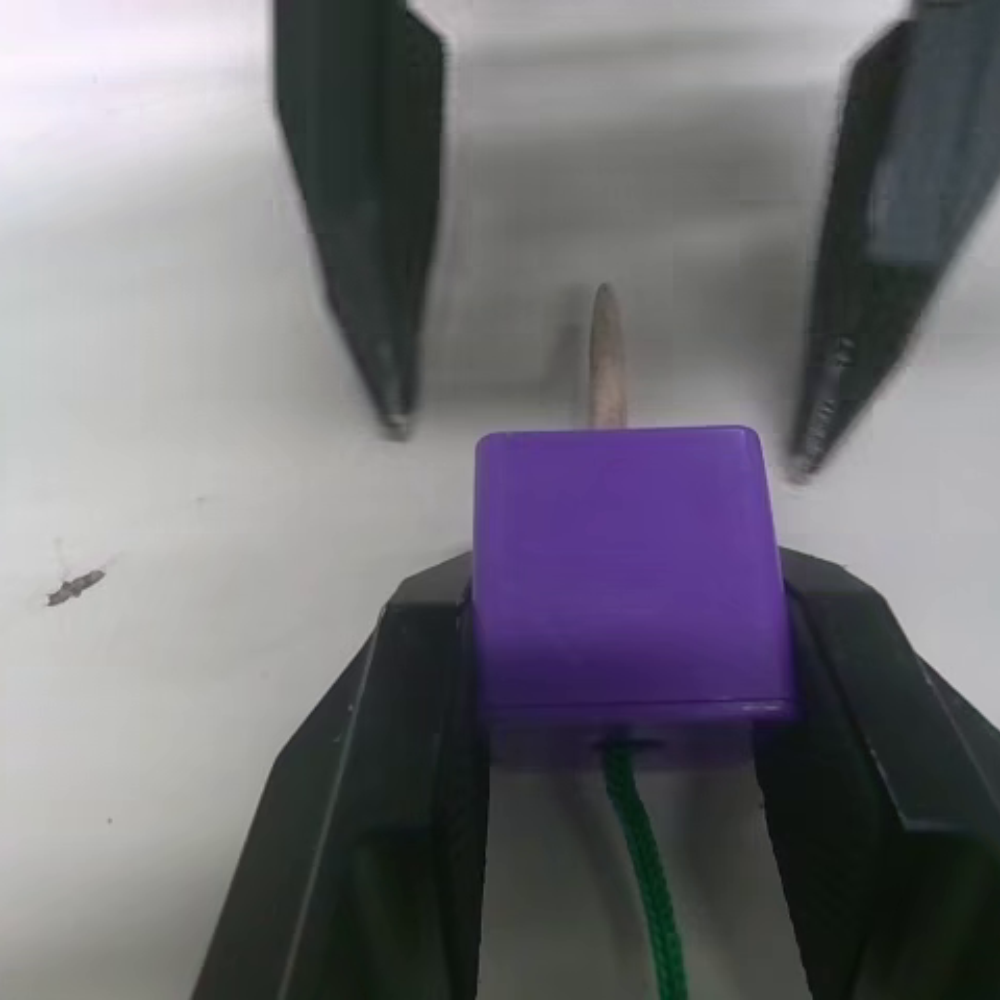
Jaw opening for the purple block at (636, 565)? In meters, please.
It's about 0.028m across.
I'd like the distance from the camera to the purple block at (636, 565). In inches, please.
It's roughly 2.9in from the lens.
